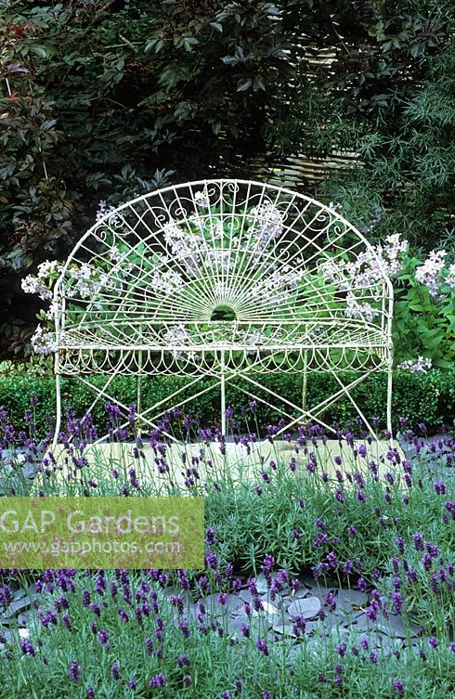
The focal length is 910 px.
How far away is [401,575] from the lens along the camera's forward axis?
7.99 ft

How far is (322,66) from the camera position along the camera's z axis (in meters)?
6.14

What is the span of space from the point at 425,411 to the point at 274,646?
2454 mm

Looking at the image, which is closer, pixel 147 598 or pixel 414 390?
pixel 147 598

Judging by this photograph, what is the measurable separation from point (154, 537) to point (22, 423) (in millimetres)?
1988

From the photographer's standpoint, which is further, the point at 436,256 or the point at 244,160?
the point at 244,160

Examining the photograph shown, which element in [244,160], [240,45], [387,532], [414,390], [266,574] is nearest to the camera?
[266,574]

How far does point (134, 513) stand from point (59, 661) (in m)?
0.74

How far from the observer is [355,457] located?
3.00m

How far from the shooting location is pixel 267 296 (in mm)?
4331

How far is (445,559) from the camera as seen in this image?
2494 mm

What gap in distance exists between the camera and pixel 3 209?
5.72m

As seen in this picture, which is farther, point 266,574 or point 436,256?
point 436,256

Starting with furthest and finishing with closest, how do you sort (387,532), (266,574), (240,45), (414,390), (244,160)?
(244,160) → (240,45) → (414,390) → (387,532) → (266,574)

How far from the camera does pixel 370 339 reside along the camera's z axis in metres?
3.83

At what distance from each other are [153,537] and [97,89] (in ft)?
13.1

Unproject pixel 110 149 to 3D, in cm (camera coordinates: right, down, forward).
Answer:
(-75, -129, 588)

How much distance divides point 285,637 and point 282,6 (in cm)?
472

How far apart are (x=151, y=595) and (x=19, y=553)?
24.4 inches

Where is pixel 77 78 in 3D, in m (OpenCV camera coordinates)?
(-0.98, -1.77, 5.96)

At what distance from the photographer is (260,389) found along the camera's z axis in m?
4.55

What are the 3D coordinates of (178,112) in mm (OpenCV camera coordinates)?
(-301, -1461, 5625)

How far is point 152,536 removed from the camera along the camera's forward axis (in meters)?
2.63
